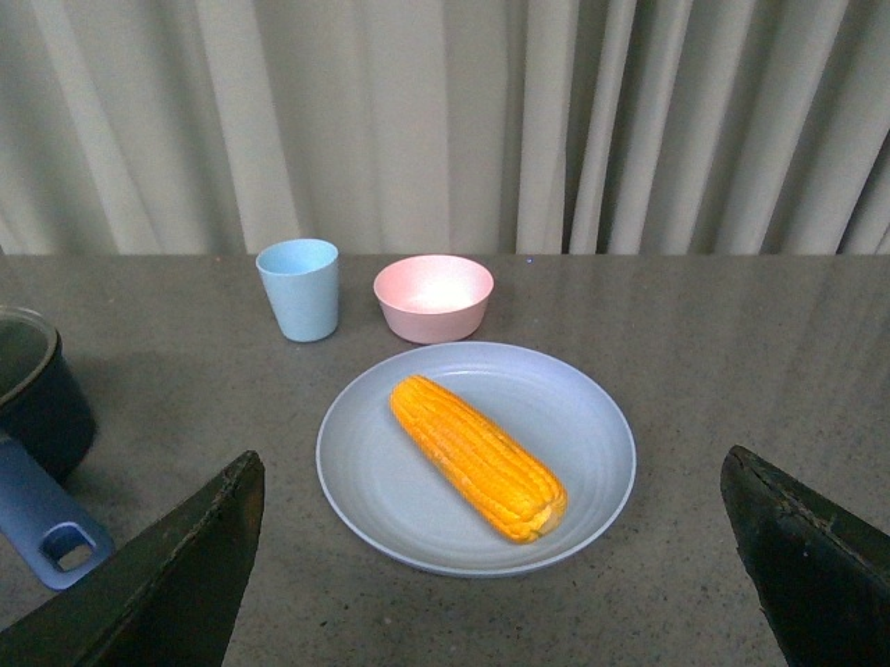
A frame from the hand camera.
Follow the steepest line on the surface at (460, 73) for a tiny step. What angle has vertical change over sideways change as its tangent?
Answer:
89°
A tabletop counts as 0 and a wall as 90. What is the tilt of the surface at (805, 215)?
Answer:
87°
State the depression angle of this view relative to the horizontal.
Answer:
33°
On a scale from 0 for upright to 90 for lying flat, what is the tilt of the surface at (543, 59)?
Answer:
3°
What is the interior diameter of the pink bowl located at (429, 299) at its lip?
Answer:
10.4 centimeters
